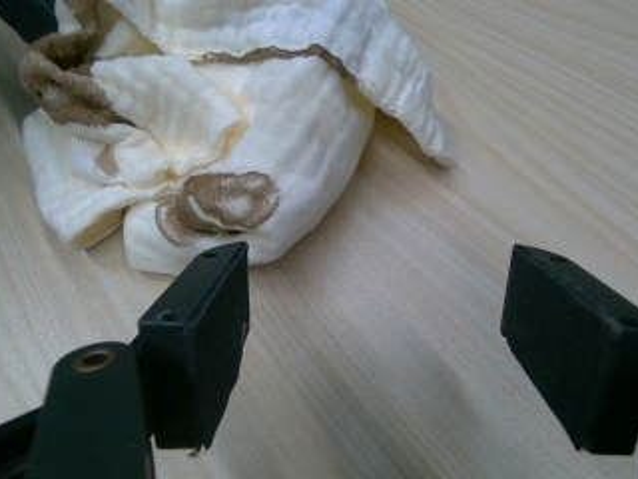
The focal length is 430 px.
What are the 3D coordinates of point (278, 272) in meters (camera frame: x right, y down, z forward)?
(-0.013, 0.011, 0.144)

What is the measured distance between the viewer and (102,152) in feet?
0.491

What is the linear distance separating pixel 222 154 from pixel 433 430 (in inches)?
4.02

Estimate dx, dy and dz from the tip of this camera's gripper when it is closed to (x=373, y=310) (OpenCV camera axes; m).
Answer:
(0.004, 0.016, 0.024)

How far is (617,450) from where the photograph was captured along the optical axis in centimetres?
7.0

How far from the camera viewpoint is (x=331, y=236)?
150 mm

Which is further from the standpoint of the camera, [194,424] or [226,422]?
[226,422]

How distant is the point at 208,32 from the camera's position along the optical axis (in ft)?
0.460

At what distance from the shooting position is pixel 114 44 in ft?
0.474

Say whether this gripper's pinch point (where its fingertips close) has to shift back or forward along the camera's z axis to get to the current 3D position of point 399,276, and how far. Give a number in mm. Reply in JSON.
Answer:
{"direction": "forward", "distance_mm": 30}

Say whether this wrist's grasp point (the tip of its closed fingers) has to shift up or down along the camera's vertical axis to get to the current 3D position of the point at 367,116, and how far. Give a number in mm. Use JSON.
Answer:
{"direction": "up", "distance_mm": 48}

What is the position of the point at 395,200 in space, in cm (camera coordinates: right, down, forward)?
(2.8, -1.4, 15.7)

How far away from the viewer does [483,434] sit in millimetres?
116

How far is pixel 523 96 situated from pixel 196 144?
138 mm

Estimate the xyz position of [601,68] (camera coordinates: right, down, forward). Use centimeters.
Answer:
(12.8, -7.7, 19.0)

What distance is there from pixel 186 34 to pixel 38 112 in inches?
2.89

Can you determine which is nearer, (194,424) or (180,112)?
(194,424)

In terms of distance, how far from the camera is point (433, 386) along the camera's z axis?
12.3cm

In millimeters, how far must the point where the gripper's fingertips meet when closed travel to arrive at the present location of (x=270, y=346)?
42

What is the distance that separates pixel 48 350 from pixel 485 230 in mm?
146

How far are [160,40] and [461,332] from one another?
0.438 feet

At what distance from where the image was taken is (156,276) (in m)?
0.146

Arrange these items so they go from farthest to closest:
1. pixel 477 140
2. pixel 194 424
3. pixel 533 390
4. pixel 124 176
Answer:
pixel 477 140 > pixel 124 176 > pixel 533 390 > pixel 194 424

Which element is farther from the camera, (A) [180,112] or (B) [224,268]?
(A) [180,112]

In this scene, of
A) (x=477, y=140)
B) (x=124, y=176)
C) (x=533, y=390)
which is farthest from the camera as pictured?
(x=477, y=140)

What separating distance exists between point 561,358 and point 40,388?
138 mm

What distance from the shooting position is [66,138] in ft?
0.509
